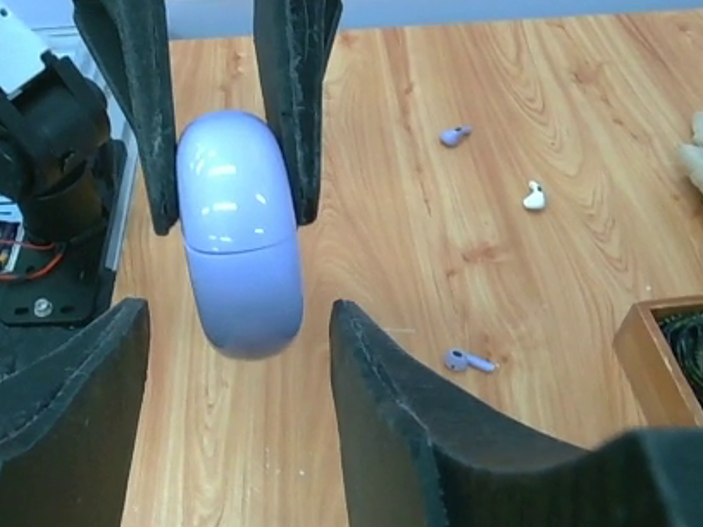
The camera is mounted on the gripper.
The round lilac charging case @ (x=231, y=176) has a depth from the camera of 11.5 centimetres.
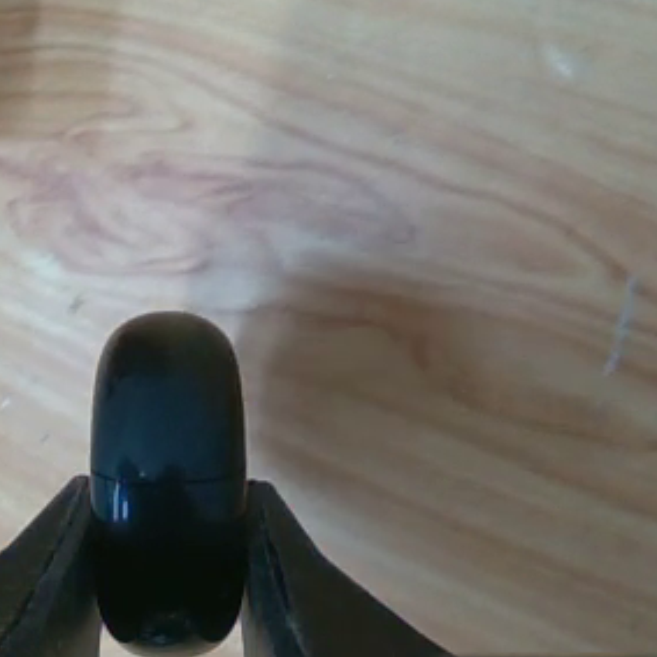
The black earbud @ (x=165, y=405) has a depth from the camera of 11.3 centimetres.
